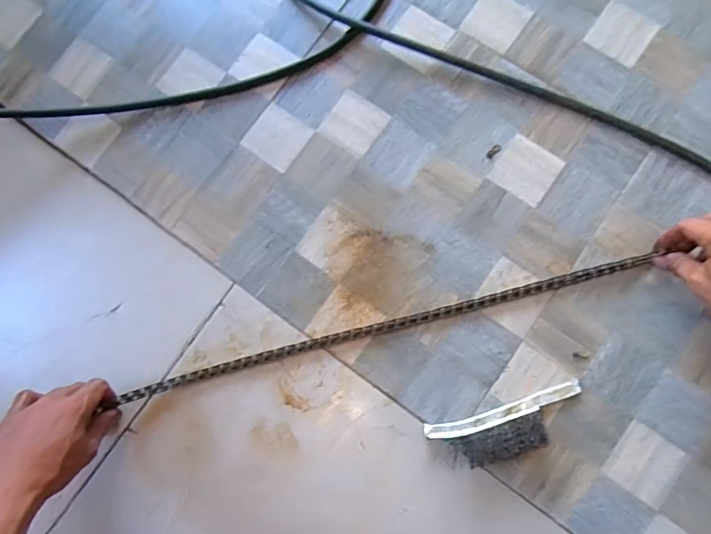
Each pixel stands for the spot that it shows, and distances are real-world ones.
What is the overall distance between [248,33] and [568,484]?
0.627m

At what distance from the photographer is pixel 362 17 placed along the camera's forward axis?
581mm

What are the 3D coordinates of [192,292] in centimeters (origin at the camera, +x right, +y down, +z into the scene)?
(-18.7, 2.9, 55.6)

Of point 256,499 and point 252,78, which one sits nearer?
point 256,499

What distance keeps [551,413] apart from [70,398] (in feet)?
1.579

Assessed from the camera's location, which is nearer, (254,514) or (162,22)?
(254,514)

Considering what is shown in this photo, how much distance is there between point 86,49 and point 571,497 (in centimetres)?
76.5

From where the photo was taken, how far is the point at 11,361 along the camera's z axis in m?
0.575

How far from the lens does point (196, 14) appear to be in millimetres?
605

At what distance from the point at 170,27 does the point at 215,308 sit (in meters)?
0.358

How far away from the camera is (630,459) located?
1.629ft

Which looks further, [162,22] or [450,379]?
[162,22]

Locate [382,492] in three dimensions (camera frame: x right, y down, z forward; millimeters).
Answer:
(29, 238, 511)

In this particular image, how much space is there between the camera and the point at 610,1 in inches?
22.69

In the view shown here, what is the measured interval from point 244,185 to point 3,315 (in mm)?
321

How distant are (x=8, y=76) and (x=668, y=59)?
79.9cm

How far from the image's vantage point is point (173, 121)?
593 millimetres

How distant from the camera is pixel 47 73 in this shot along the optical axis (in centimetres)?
60.8

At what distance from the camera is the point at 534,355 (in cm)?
52.1

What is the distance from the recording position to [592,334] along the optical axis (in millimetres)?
520

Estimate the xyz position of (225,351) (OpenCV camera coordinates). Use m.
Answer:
(-0.146, 0.095, 0.544)
